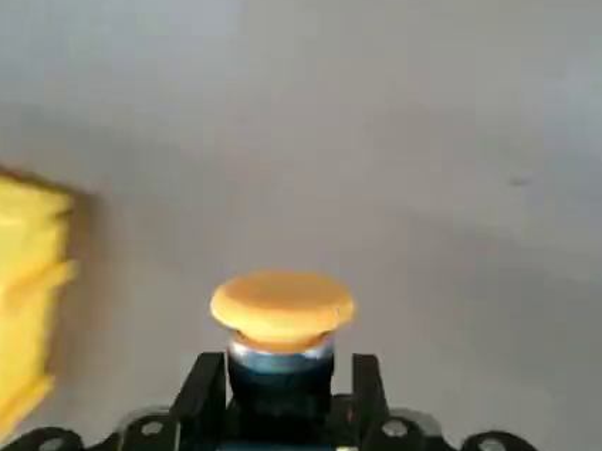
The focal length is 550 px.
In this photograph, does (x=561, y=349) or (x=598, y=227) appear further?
(x=561, y=349)

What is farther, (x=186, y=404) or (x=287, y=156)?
(x=287, y=156)

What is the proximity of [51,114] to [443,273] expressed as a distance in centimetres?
25.5

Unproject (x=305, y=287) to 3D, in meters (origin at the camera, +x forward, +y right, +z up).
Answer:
(0.147, 0.001, -0.016)

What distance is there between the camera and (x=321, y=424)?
0.438ft

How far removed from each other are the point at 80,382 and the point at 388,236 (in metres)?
0.23

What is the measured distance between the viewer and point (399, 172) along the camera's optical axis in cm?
31.5

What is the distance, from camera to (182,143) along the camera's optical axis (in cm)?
32.9

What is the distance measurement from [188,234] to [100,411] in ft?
0.49

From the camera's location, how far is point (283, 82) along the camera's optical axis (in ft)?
1.02

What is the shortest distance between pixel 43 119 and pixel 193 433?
279mm

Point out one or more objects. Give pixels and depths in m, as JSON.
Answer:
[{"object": "yellow-capped bottle", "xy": [281, 343], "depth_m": 0.133}]

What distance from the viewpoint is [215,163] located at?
329 mm

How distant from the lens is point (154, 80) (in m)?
0.32

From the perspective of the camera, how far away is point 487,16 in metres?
0.28

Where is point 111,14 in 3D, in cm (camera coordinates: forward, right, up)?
(31.3, -10.8, 12.1)

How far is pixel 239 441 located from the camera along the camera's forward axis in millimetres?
129

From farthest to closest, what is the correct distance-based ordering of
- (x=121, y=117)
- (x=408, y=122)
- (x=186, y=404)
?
(x=121, y=117) → (x=408, y=122) → (x=186, y=404)
